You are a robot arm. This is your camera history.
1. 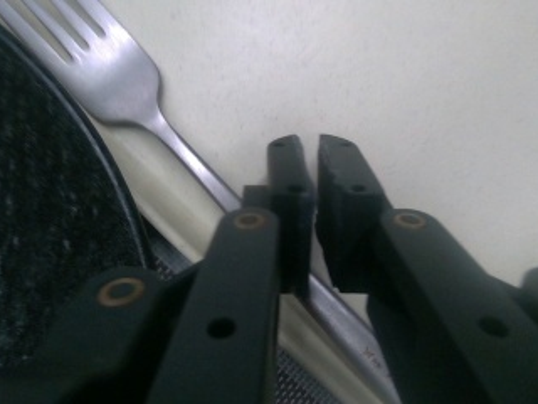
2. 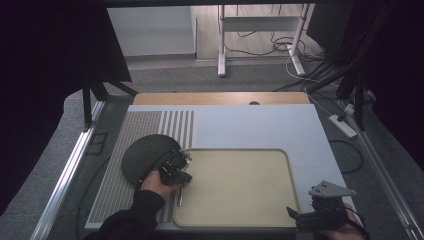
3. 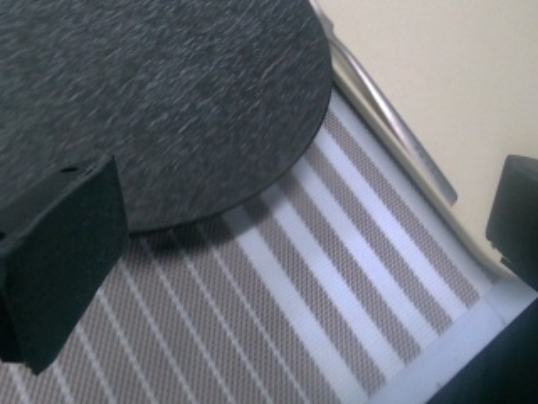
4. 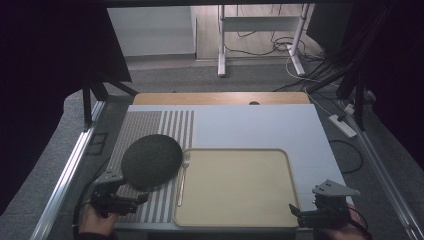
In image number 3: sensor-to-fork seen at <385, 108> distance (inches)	8.3
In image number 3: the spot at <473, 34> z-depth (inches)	10.1
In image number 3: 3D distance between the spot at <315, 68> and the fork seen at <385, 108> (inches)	1.9
